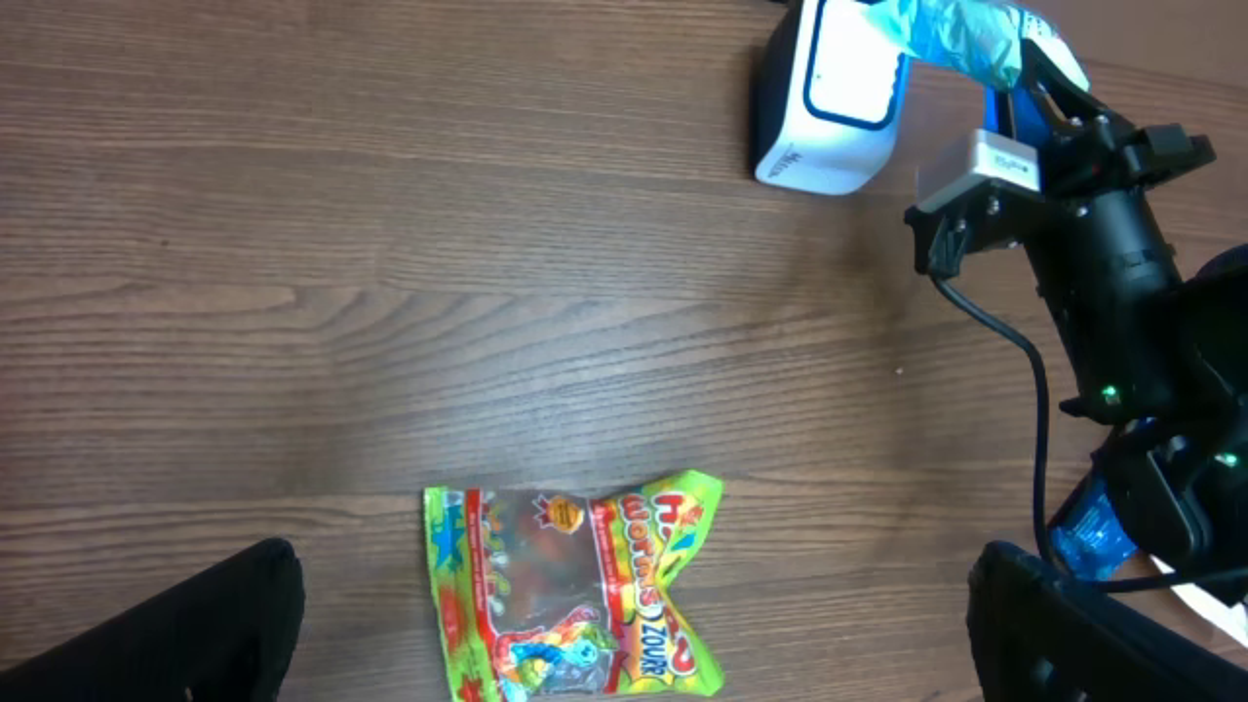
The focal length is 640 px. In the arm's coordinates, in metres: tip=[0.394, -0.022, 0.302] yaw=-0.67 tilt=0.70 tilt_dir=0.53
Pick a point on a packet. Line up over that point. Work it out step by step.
Packet: pixel (556, 564)
Spot straight below the gripper: (478, 497)
Gap right in the image ≈ 0.043 m
Gap up in the image ≈ -0.035 m
Image right, in the arm's axes = (cos(yaw), sin(yaw)) = (cos(-0.67), sin(-0.67)) = (0.784, -0.621)
Image up, in the arm's axes = (-sin(yaw), cos(yaw)) = (0.621, 0.784)
Move = gap right × image right + gap up × image up = 0.043 × (0.784, -0.621) + (-0.035) × (0.621, 0.784) = (0.012, -0.054) m
Goal = tip + move = (0.394, -0.022) + (0.012, -0.054) = (0.406, -0.076) m
Length of the move = √(0.012² + (-0.054)²) = 0.055 m
Lined up before moving (within 0.02 m)? 0.055 ≥ 0.02, so no
